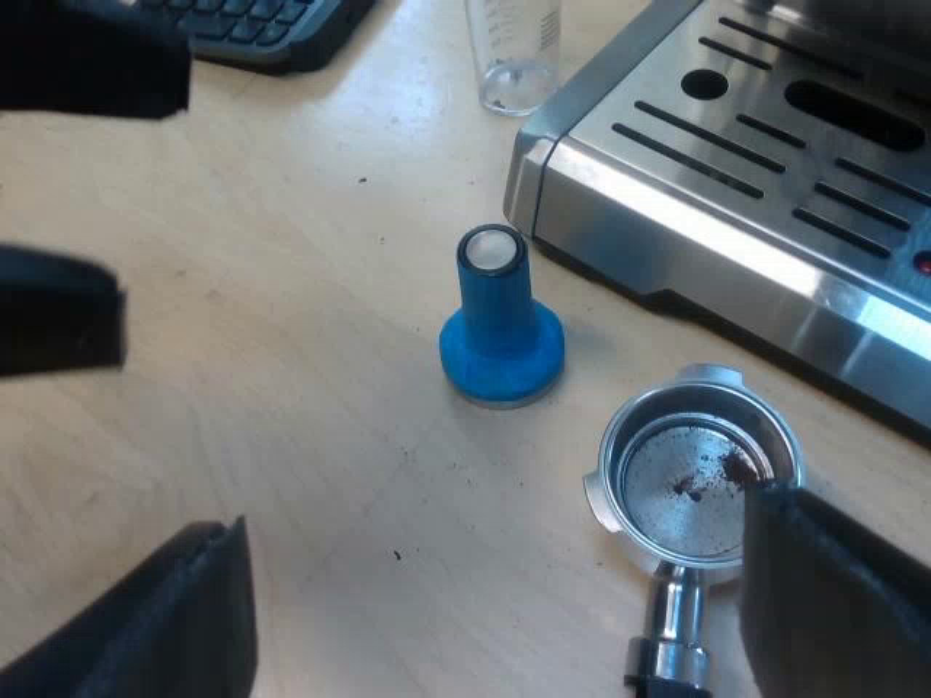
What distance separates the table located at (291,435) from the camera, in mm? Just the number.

356

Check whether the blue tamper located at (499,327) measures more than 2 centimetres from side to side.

yep

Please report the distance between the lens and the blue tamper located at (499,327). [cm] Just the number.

33

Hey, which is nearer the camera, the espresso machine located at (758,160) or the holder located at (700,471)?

holder

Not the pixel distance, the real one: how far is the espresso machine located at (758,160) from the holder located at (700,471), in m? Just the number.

0.13

